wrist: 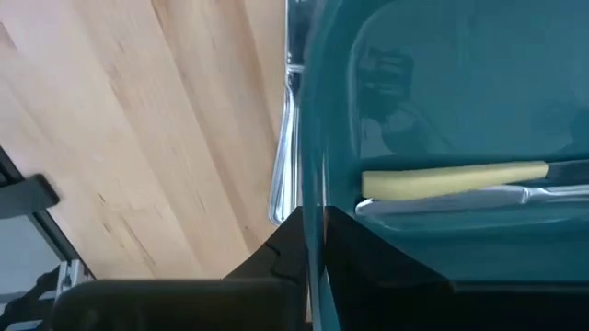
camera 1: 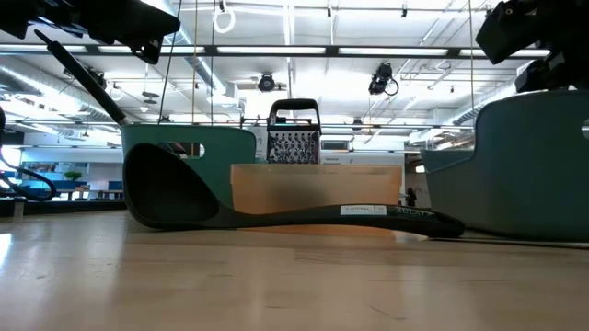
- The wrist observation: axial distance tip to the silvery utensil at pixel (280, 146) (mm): 87
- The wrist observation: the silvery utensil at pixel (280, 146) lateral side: left
